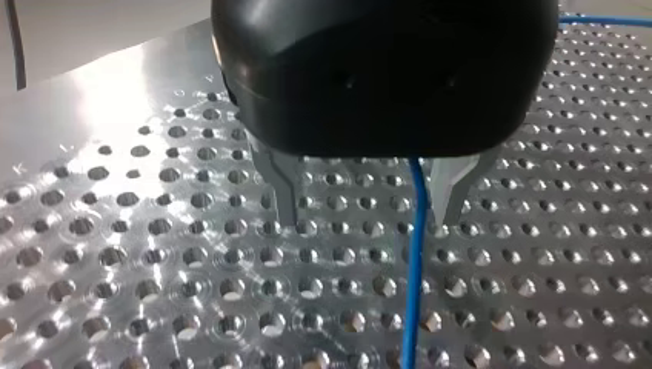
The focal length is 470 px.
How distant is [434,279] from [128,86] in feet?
0.579

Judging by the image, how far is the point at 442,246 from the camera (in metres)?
0.195

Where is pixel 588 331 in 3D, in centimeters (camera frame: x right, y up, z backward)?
(9.7, -5.0, -17.8)

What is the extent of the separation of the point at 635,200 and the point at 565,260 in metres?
0.064

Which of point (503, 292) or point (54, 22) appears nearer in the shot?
point (503, 292)

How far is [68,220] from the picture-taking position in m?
0.180

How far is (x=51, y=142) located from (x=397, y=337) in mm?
169

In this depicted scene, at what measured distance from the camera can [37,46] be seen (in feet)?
0.820

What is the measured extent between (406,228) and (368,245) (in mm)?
20

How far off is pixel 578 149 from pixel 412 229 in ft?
0.388

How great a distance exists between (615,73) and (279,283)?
27.5 centimetres

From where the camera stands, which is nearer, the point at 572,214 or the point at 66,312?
the point at 66,312

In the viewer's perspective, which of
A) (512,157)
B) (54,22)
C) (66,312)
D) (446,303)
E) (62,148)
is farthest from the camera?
(54,22)

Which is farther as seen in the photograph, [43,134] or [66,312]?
[43,134]

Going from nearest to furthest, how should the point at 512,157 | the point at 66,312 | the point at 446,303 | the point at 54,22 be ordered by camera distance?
1. the point at 66,312
2. the point at 446,303
3. the point at 512,157
4. the point at 54,22

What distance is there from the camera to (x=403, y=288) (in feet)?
0.589

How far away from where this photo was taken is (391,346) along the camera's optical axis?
0.163 m

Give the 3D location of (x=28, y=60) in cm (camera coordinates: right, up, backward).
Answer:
(-15.7, 7.2, -24.2)

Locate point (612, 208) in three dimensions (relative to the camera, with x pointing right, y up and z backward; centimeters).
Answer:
(13.4, -0.4, -22.4)

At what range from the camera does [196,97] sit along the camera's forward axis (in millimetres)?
239

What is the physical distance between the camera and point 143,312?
160mm

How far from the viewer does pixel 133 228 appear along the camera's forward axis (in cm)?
18.2

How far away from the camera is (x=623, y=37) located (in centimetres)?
34.8
